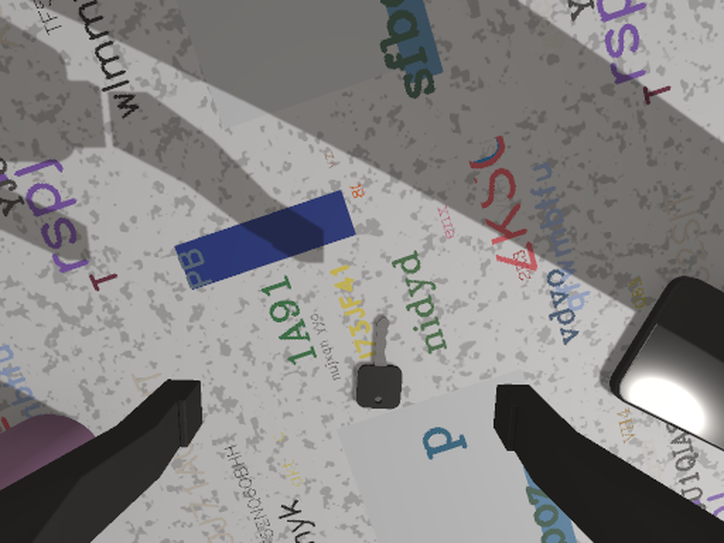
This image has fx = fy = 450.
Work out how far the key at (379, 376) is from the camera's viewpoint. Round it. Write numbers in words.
twenty-four centimetres
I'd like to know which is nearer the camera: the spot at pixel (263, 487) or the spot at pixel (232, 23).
the spot at pixel (232, 23)
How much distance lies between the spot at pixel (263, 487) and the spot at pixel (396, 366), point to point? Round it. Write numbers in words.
ten centimetres
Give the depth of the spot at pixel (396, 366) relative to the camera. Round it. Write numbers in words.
twenty-four centimetres
